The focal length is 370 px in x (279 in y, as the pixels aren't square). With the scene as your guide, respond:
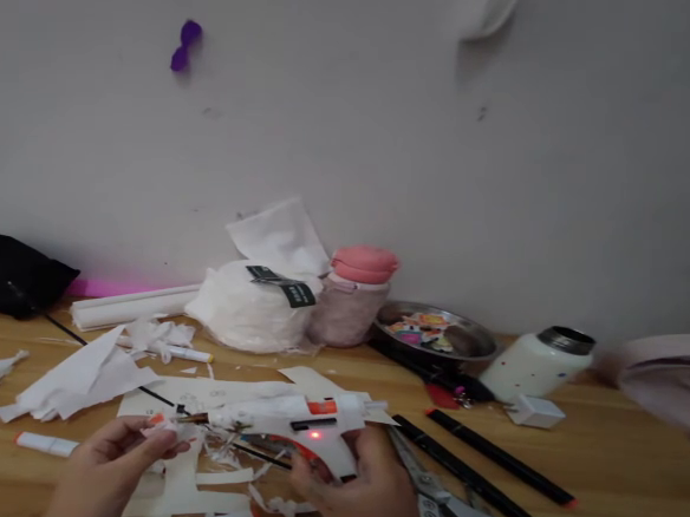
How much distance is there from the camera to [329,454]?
229mm

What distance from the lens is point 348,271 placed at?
52.7cm

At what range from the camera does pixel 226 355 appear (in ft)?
1.504

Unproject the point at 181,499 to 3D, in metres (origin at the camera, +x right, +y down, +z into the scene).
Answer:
(-0.117, 0.252, 0.234)

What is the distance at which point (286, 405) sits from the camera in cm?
22.5

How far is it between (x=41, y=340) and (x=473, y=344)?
0.639 metres

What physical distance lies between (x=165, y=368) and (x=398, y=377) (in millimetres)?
318

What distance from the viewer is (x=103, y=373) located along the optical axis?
1.027 ft

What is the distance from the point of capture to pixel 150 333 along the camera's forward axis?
0.428 metres

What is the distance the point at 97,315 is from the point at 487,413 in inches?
20.68

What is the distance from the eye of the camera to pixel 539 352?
1.739 ft

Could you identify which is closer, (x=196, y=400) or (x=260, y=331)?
(x=196, y=400)

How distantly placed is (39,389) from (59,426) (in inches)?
2.09

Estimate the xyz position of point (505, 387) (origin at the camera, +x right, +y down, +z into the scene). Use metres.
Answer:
(0.196, 0.219, 0.538)

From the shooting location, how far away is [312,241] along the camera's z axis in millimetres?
602

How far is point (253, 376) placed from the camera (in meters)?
0.428

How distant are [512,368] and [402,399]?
143 mm

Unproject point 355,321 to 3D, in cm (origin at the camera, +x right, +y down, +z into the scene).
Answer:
(1.5, 11.3, 54.2)

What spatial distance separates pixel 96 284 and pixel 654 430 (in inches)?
31.34
